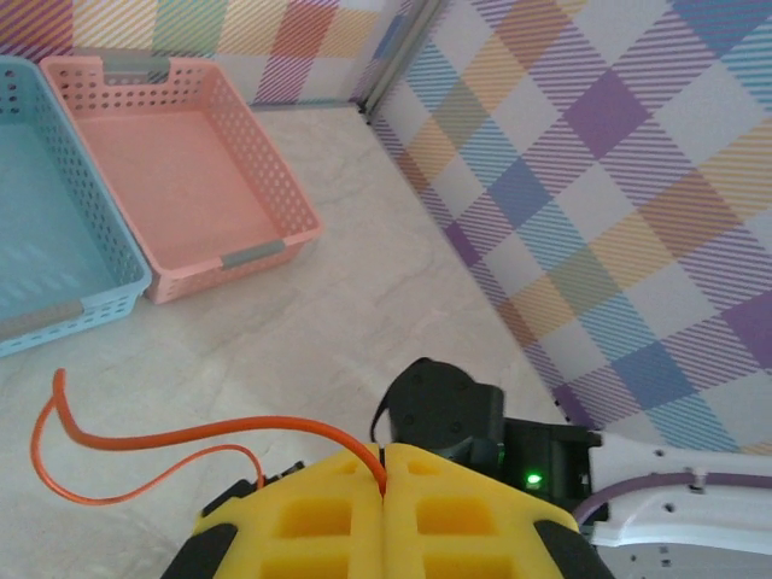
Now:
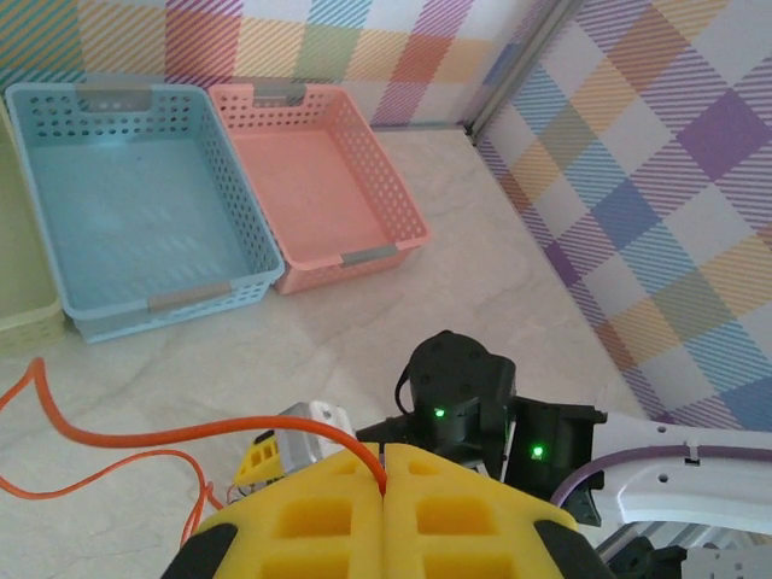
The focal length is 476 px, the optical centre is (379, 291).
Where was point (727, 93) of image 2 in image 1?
[607, 72]
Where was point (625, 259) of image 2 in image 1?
[521, 238]
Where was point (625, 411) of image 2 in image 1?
[528, 389]
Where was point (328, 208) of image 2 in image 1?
[207, 200]
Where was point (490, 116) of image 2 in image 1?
[383, 93]
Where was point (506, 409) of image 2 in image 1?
moved
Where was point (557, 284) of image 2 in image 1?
[459, 266]
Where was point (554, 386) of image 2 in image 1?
hidden
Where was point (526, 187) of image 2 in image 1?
[423, 167]
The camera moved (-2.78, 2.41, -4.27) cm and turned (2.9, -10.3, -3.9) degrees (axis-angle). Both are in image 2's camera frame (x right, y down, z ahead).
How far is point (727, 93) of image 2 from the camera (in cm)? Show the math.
In image 1: (607, 72)
Lens distortion: small
Corrected for the turn = (607, 72) rotated by (-2.9, 10.3, 3.9) degrees = (732, 98)
Shift in x = 732 - 727 = 5 px, too small to triangulate
Depth by eye ≈ 63.1 cm
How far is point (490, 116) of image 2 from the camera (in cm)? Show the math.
In image 1: (383, 93)
Lens distortion: small
Corrected for the turn = (383, 93) rotated by (-2.9, 10.3, 3.9) degrees = (481, 121)
Shift in x = 481 - 490 = -9 px, too small to triangulate
Depth by eye ≈ 94.5 cm
